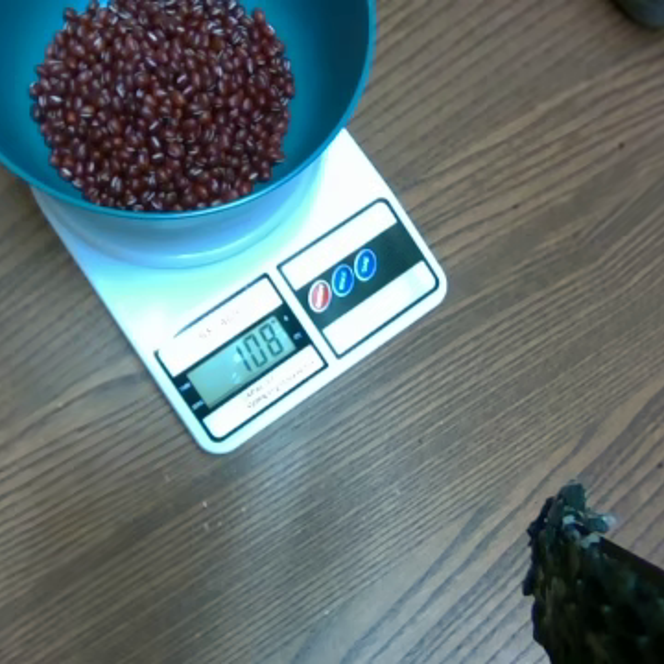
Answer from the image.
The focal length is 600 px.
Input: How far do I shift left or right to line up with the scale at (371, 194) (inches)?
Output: 2.4 right
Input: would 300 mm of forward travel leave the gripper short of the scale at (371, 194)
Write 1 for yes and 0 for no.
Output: 0
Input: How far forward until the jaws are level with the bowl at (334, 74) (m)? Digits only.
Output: 0.206
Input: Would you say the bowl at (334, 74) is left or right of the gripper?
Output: right
